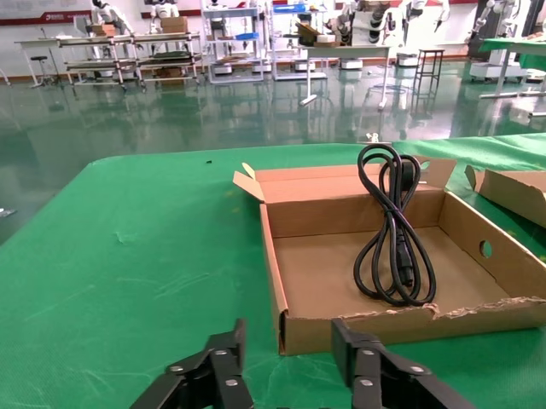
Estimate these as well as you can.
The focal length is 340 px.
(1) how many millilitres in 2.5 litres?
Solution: 2500 ml
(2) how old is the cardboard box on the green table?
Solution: can't tell from a photo
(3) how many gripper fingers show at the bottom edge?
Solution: two
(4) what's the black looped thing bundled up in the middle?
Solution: a coiled power cable
(5) how far between the surface at (x=480, y=130) and the surface at (x=490, y=121)
Solution: 0.30 meters
(6) Is the camera more than 5 meters away from the surface at (x=490, y=121)? Return a boolean.
Solution: false
